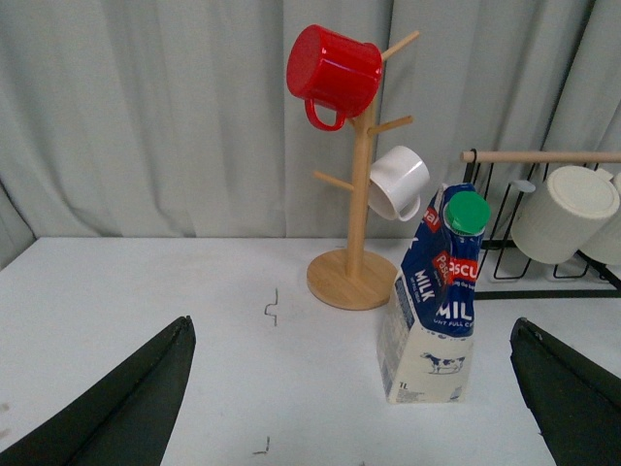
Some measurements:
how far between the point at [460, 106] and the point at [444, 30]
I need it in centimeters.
~9.5 centimeters
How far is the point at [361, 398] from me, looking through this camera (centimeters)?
~37.0 centimeters
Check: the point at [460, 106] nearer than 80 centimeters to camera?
Yes
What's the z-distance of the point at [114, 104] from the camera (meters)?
~0.465 meters
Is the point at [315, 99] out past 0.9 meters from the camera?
No
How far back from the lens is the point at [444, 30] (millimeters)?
~430 millimeters
